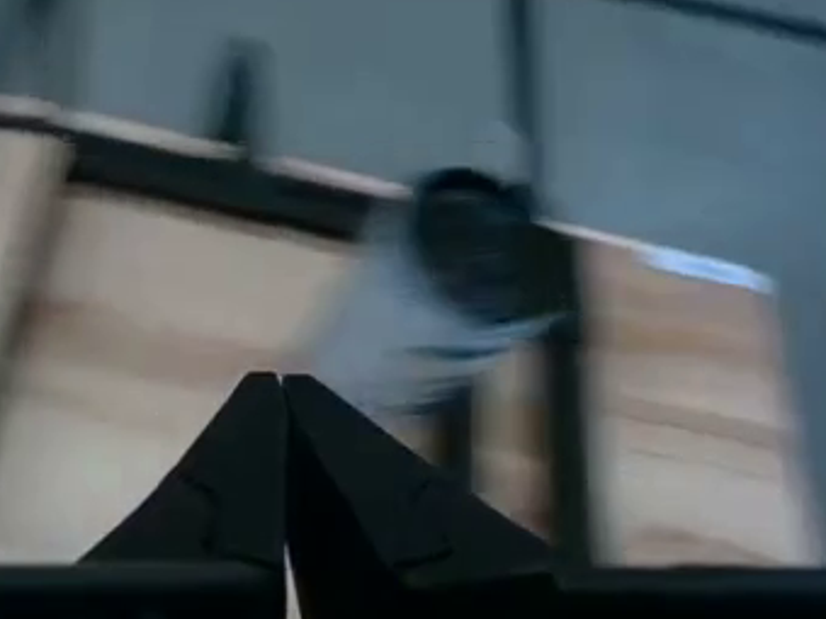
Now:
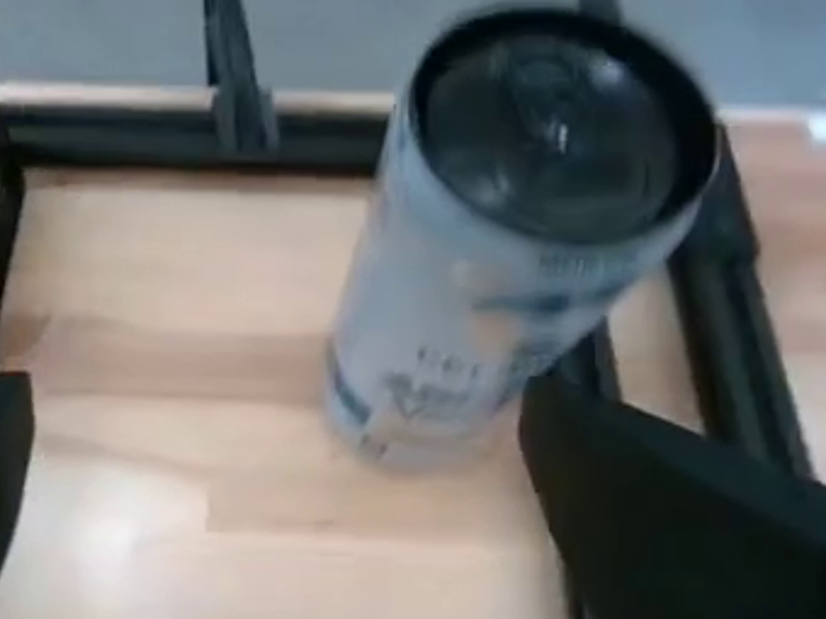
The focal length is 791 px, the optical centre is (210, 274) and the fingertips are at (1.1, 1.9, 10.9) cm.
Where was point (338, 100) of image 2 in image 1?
[331, 175]
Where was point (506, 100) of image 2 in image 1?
[466, 226]
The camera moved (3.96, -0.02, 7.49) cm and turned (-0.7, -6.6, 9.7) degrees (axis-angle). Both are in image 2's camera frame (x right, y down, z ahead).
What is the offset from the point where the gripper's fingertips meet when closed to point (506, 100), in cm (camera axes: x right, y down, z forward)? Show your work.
Same point in image 1: (466, 226)
Lens distortion: small
Corrected for the turn = (466, 226) rotated by (0.7, 6.6, -9.7) degrees = (558, 162)
Shift in y = 162 - 100 = 62 px
Pixels from centre = 162 - 274 = -112 px
Depth = (focal length * move down - pixels from centre * move ahead) / shift = (791 * (-0.02) - (-112) * 7.49) / 62 = (-15.82 - (-838.88)) / 62 = 823.06 / 62 = 13.3 cm
Right of the camera = (x - centre x) * depth / focal length = (506 - 210) * 13.3 / 791 = 5.0 cm
Down from the camera = (y - centre y) * depth / focal length = (100 - 274) * 13.3 / 791 = -2.9 cm
Offset = (right, down, depth) - fingertips = (5.0, -2.9, 13.3) - (1.1, 1.9, 10.9) = (3.9, -4.8, 2.4) cm
Is that point where the fingertips would close? no
